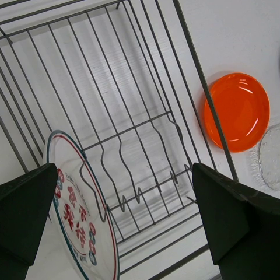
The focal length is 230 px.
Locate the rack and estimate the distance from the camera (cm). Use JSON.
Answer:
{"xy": [195, 58], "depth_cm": 31.1}

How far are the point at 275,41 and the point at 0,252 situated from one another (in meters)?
0.569

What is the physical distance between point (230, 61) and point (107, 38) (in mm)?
240

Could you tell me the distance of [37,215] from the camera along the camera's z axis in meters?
0.116

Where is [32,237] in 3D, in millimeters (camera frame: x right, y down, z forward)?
(-54, 48, 110)

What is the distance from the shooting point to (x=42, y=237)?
36.3cm

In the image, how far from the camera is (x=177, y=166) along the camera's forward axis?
0.427 metres

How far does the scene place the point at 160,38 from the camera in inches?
15.81

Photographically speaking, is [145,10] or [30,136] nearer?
[30,136]

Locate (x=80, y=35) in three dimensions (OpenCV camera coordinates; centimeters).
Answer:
(-9.5, -16.7, 36.1)

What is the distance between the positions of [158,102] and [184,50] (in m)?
0.108

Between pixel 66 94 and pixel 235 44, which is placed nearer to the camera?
pixel 66 94

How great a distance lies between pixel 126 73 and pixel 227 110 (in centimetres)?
21.0

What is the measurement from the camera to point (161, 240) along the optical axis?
42.8cm

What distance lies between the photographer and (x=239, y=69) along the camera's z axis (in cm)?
45.5

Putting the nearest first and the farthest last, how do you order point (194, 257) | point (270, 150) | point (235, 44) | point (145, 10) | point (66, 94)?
point (194, 257), point (66, 94), point (145, 10), point (235, 44), point (270, 150)

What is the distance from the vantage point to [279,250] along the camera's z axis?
2.44 inches

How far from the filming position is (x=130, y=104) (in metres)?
0.392
